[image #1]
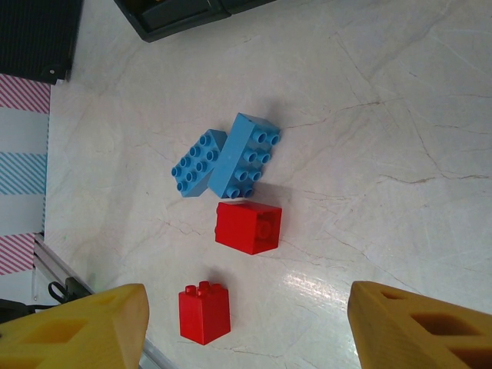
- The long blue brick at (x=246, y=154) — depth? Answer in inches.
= 8.6
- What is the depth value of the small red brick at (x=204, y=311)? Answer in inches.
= 9.9
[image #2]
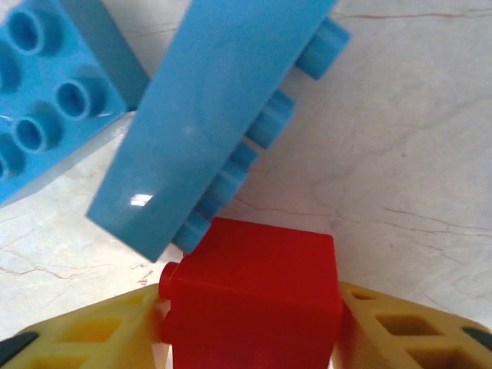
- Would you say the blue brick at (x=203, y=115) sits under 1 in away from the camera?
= No.
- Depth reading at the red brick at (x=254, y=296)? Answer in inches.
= 2.7
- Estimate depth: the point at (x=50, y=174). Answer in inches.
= 3.9
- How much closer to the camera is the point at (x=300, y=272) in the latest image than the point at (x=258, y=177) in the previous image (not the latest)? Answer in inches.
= 6.5
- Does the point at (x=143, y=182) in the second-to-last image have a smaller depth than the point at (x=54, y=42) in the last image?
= No.
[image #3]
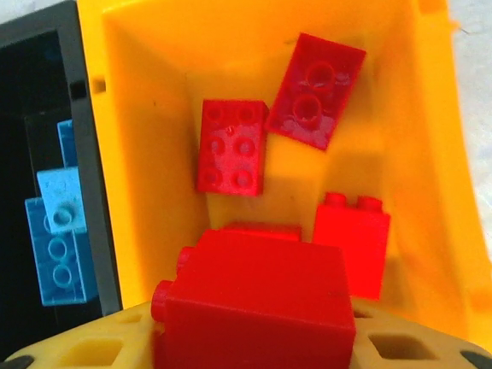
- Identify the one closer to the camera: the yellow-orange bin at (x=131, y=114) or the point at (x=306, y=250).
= point at (x=306, y=250)
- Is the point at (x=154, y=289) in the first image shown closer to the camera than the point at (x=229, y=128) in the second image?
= No.
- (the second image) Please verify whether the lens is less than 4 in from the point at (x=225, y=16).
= Yes.
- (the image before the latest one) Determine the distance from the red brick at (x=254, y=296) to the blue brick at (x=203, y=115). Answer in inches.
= 1.6
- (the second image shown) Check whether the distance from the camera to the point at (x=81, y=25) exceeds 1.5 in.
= Yes.
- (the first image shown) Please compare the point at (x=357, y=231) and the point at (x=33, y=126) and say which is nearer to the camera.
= point at (x=357, y=231)
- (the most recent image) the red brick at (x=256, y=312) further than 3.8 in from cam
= No.
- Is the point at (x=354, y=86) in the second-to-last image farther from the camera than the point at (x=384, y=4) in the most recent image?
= No.
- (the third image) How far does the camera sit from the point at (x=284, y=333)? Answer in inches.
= 2.5
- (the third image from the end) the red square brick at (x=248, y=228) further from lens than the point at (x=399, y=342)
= Yes.
